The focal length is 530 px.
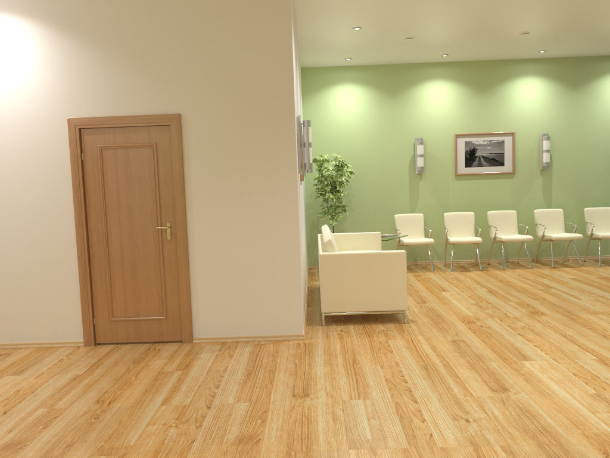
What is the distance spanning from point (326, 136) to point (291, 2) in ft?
13.2

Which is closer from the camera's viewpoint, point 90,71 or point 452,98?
point 90,71

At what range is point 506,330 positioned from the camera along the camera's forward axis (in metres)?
5.00

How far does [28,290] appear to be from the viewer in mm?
4950

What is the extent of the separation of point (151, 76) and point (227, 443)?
327cm

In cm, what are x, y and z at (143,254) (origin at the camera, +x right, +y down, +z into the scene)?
(-150, 24, 491)

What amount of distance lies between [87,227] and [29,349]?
127 cm

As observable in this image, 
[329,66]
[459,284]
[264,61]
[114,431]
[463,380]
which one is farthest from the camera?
[329,66]

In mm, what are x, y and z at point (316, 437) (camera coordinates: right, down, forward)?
(64, 1200, 3044)

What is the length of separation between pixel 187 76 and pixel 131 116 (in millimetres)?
618

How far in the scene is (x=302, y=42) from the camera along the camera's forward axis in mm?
7173

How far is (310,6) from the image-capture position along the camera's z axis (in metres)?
5.72

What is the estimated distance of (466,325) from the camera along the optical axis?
17.2 feet

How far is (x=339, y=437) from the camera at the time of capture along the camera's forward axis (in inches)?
119

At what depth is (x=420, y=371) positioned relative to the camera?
4031mm

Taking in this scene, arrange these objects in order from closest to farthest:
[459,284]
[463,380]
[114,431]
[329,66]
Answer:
[114,431], [463,380], [459,284], [329,66]

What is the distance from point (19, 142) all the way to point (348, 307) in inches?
137

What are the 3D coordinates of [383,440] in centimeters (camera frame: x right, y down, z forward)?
(44, 119, 298)

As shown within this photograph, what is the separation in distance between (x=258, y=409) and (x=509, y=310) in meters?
3.42

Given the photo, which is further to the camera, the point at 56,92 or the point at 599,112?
the point at 599,112

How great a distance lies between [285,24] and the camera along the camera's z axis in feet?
15.4

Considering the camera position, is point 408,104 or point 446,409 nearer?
point 446,409

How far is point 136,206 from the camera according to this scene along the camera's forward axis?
192 inches
